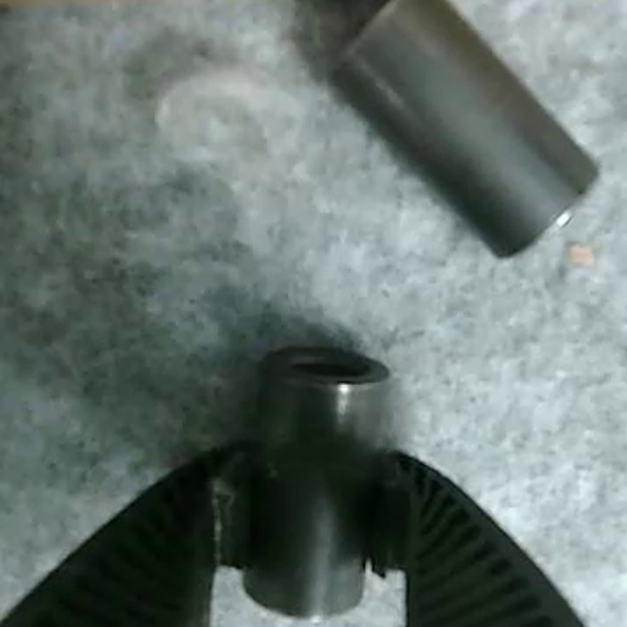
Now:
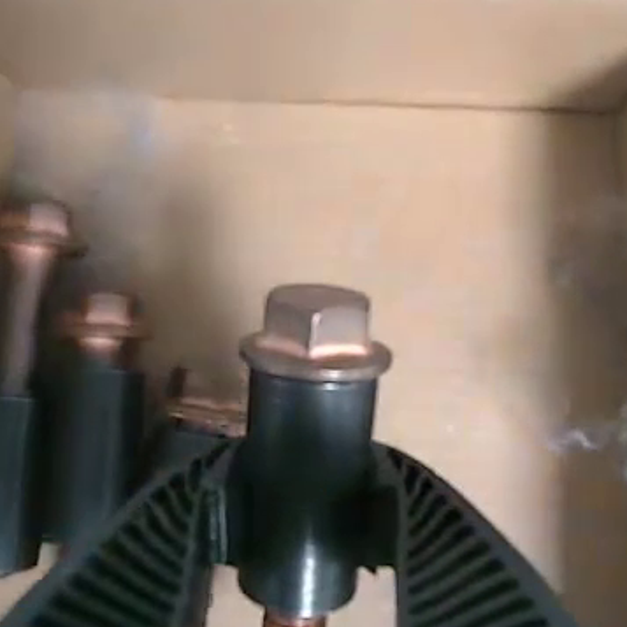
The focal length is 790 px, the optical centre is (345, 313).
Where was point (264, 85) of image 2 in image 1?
out of view
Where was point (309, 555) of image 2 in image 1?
moved
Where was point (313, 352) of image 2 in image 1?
moved
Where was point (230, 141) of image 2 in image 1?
out of view
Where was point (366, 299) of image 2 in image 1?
moved
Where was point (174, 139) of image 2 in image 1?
out of view
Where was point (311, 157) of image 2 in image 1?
out of view
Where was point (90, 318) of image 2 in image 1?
out of view
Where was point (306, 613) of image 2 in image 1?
moved
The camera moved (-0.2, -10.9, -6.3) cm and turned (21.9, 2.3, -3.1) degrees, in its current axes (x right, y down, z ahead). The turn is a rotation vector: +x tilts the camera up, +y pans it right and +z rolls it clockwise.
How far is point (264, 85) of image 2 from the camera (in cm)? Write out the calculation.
In image 1: out of view, so can't triangulate
Depth ≈ 17.7 cm
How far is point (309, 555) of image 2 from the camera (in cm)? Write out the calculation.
In image 1: it moved, so can't triangulate
Depth ≈ 11.3 cm
